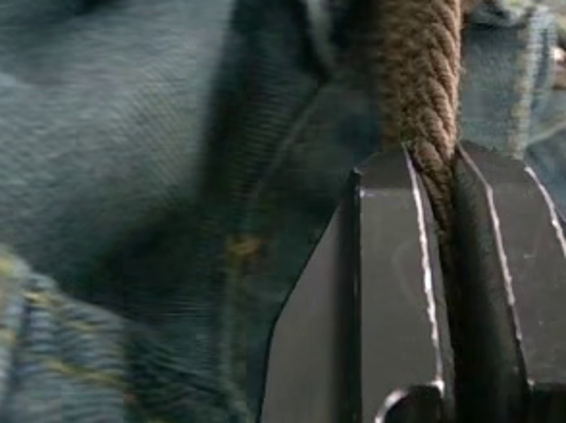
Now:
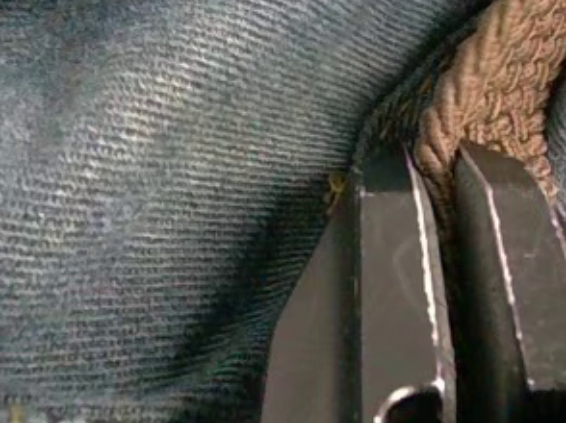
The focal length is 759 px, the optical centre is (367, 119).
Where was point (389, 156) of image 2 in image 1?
on the gripper
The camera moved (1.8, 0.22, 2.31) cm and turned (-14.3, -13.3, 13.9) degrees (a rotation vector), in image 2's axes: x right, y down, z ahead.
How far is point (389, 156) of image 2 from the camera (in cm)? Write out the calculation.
Match in image 1: it moves with the camera, so can't triangulate
Depth by eye ≈ 8.2 cm
